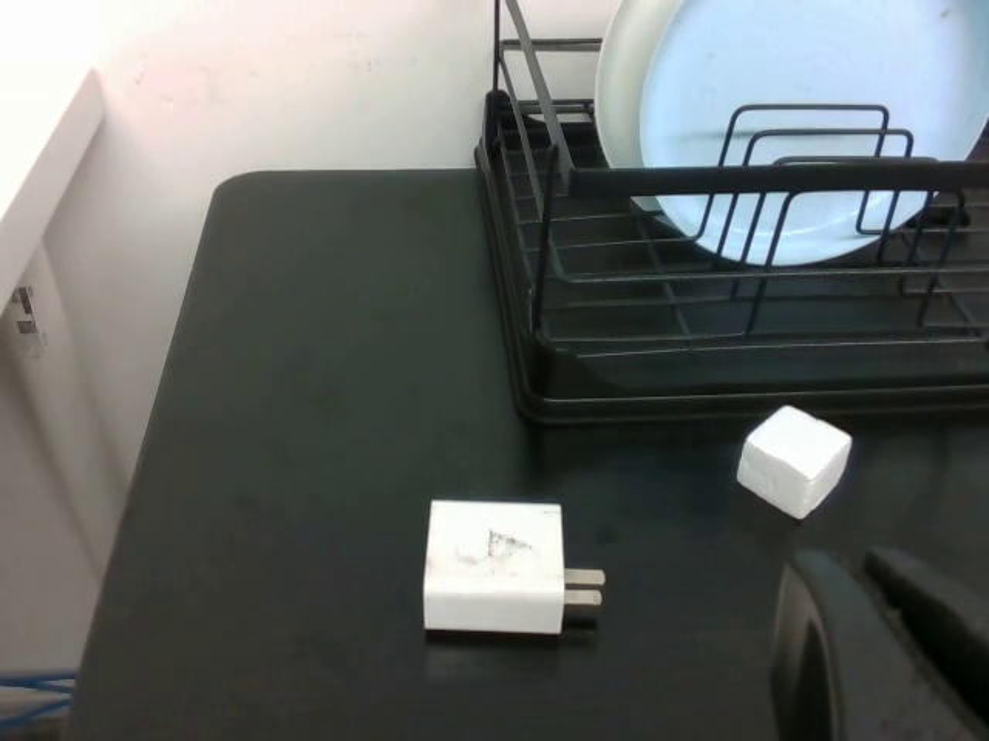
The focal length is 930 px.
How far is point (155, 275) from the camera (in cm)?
80.8
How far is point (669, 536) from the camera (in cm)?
41.4
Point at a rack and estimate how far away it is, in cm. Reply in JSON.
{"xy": [696, 388], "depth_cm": 46.9}
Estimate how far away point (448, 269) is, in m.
0.59
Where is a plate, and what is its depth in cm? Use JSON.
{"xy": [773, 93], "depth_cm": 54.3}
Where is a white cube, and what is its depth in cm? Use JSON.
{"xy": [791, 457], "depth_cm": 41.7}
